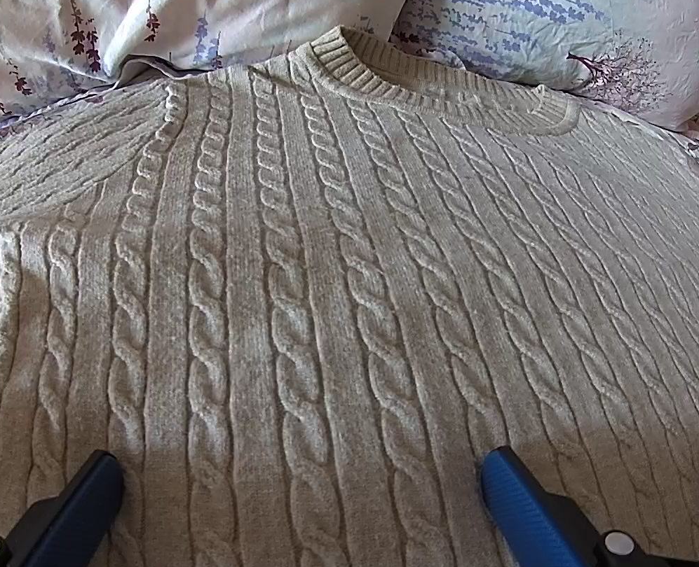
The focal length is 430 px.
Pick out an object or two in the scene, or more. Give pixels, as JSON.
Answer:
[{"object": "beige cable-knit sweater", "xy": [307, 314]}]

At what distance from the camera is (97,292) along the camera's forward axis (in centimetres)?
13.3

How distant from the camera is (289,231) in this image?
0.167 metres

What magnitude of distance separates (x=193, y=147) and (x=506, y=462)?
0.660ft

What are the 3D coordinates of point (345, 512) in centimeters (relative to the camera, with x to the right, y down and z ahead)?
(0.0, 5.7, 9.7)

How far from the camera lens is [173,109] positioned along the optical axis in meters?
0.232

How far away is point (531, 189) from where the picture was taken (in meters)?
0.215

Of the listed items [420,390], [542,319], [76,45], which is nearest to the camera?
[420,390]

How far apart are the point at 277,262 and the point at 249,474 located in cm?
7.9

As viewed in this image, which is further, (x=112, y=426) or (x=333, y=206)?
(x=333, y=206)

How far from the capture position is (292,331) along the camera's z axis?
0.442 ft

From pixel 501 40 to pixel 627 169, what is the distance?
0.146 m

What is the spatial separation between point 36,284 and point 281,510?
0.120 m

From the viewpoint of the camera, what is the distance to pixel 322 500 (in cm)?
9.8

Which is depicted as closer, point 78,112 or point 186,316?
point 186,316

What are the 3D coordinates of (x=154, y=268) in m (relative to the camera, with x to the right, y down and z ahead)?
(-0.071, -0.007, 0.147)

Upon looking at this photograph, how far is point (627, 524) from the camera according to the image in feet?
0.317

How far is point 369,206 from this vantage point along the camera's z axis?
0.183 m
